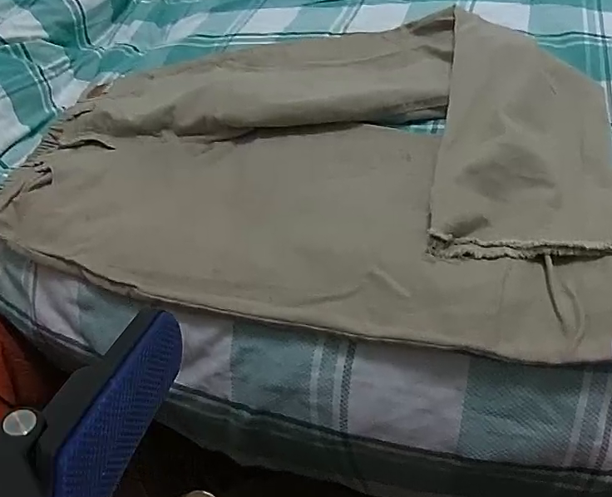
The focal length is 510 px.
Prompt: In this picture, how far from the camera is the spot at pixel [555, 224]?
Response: 33.4 cm.

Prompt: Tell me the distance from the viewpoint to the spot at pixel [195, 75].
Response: 67.4 cm.

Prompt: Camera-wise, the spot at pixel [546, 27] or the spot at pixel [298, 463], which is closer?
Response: The spot at pixel [298, 463].

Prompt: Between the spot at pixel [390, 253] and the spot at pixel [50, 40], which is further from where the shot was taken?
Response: The spot at pixel [50, 40].

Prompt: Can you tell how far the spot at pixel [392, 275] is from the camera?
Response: 34.7 cm.

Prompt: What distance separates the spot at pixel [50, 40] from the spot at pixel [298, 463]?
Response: 77.3 cm.

